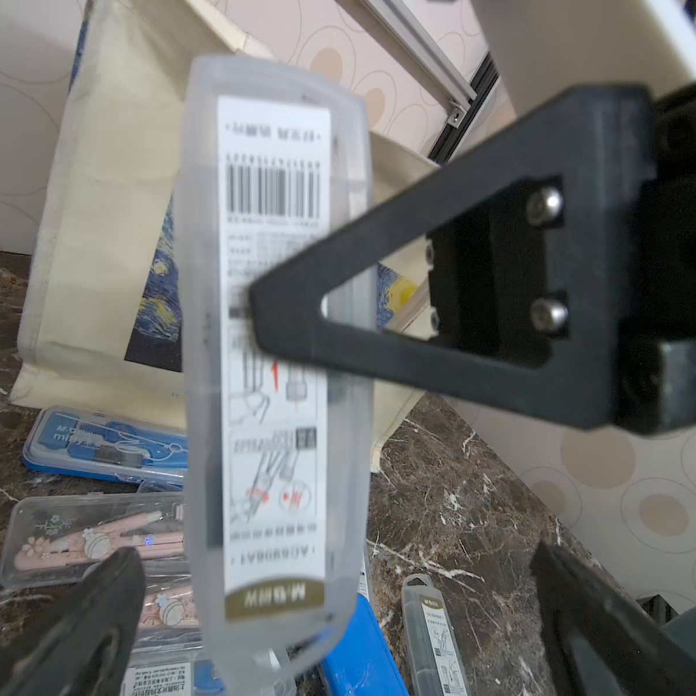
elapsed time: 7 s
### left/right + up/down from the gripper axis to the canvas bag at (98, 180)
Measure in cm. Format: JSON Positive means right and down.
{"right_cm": -13.9, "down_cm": -6.7}

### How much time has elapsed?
7 seconds

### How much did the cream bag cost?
Can't tell from the photo

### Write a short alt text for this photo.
A translucent plastic case with a white label is held up by a black gripper, with more stationery cases and a cream bag behind it.

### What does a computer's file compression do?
It makes files take up less storage space by encoding their data more efficiently.

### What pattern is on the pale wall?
Ovals with tan centres

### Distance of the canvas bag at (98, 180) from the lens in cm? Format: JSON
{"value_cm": 22.7}

